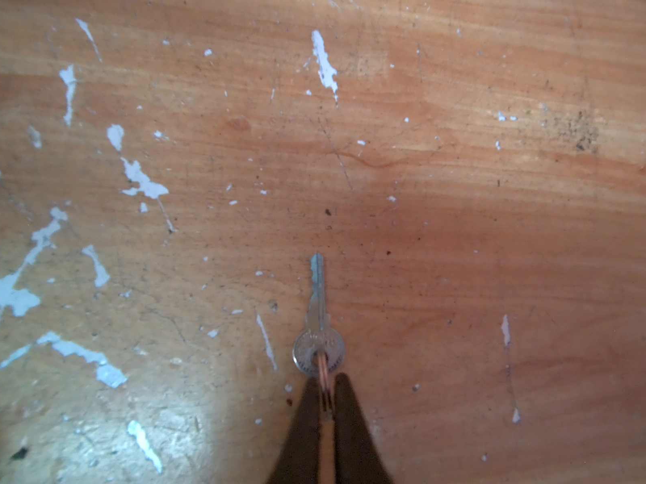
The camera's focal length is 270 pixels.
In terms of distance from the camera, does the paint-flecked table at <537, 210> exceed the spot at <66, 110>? Yes.
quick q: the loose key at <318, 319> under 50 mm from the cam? No.
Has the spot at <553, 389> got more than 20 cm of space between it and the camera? No.
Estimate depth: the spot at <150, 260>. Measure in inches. 4.1
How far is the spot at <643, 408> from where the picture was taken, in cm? 12.6
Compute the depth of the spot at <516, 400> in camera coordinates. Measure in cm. 11.8
